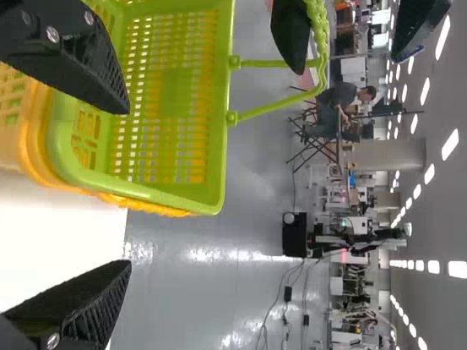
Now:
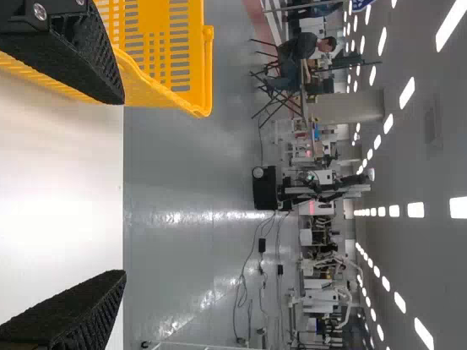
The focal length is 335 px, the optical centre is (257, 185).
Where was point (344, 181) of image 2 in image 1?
[379, 234]
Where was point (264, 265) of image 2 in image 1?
[289, 315]
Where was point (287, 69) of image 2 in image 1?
[325, 116]
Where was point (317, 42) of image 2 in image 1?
[356, 92]
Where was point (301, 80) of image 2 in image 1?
[339, 128]
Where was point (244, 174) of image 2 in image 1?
[274, 219]
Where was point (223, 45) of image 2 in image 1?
[262, 92]
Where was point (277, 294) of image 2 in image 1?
[301, 347]
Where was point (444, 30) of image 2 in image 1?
out of view
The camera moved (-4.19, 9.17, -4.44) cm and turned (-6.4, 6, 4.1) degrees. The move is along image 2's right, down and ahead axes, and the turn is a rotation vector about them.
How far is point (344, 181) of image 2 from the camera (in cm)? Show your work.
In image 1: (379, 234)
Lens distortion: small
Corrected for the turn = (379, 234) rotated by (6.4, -6, -4.1) degrees = (341, 188)
Shift in y = 188 - 181 = 7 px, too small to triangulate
Depth ≈ 437.0 cm
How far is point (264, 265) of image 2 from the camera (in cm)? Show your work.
In image 1: (289, 315)
Lens distortion: small
Corrected for the turn = (289, 315) rotated by (6.4, -6, -4.1) degrees = (261, 272)
Shift in y = 272 - 265 = 7 px, too small to triangulate
Depth ≈ 494.8 cm
